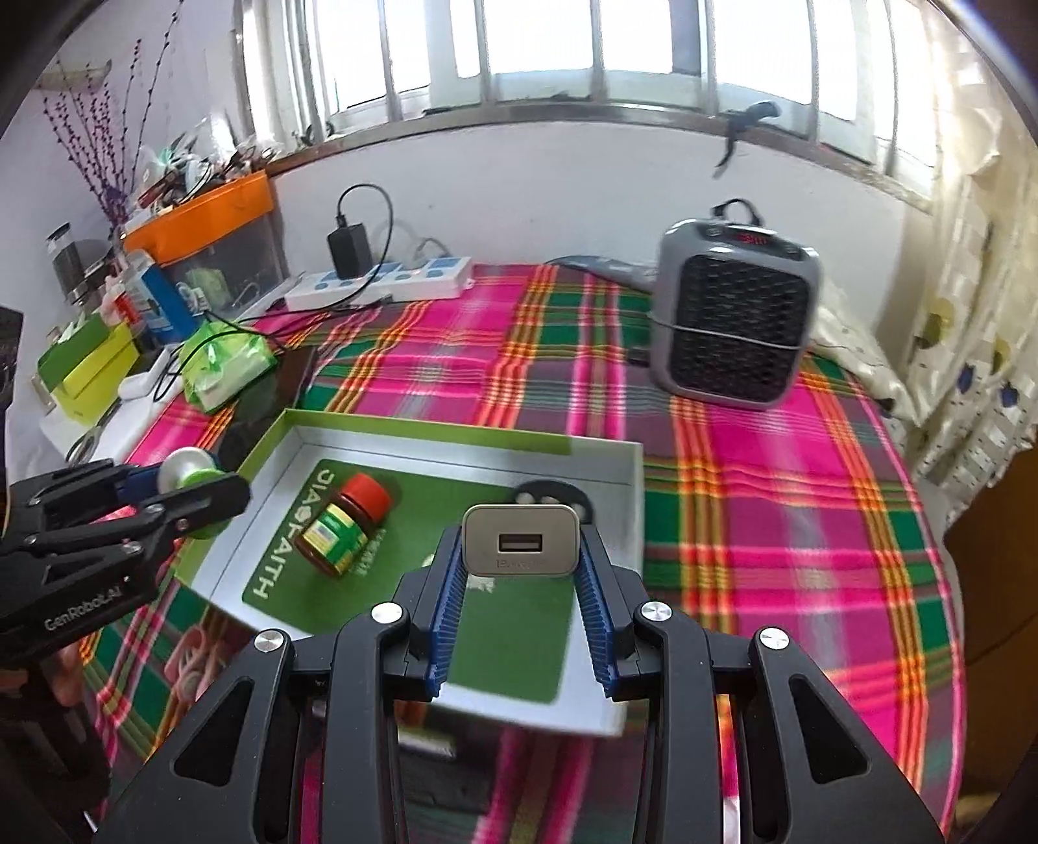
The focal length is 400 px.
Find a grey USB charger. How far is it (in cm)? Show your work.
Pixel: (521, 542)
Endpoints: (461, 540), (580, 540)
Size in pixels = 580 − 461 = 119 px
Physical size ≈ 3.3 cm
Distance from the camera = focal length × physical size ÷ size in pixels = 400 × 3.3 ÷ 119 = 11.1 cm
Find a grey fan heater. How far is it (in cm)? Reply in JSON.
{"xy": [733, 318], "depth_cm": 22.4}
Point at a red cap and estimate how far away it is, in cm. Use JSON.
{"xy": [369, 496], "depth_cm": 21.0}
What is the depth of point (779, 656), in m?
0.06
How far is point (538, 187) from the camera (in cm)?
43.9
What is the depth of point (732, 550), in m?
0.19
